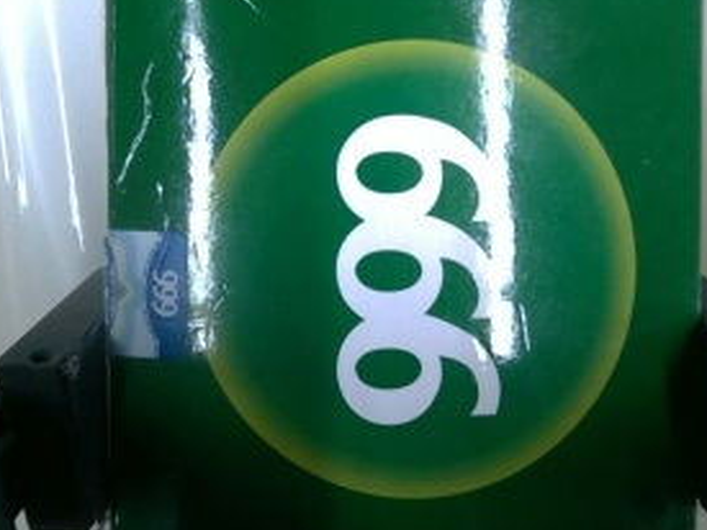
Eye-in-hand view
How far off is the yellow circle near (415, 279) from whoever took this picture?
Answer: 6.3 centimetres.
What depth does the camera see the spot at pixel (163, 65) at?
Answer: 6.1 centimetres.
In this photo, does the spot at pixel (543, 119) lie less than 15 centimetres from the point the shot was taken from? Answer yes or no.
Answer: Yes.
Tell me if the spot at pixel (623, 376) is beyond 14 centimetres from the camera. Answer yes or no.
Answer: No.
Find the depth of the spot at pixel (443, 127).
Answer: 6.2 centimetres.
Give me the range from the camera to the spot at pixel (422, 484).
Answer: 6.4 centimetres.
